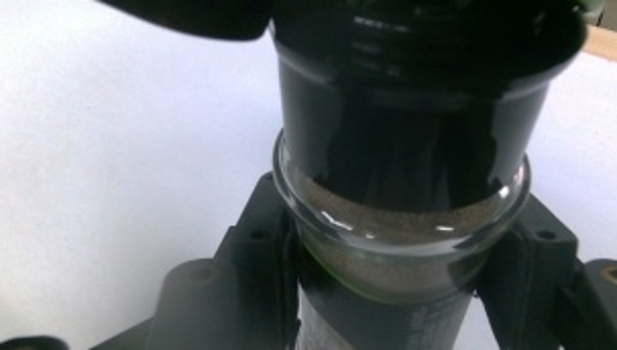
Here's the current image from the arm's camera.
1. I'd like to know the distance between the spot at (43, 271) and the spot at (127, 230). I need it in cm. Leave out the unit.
2.8
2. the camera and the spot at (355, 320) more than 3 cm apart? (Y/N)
Y
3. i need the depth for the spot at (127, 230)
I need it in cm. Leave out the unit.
16.6
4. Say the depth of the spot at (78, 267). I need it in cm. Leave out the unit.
15.4
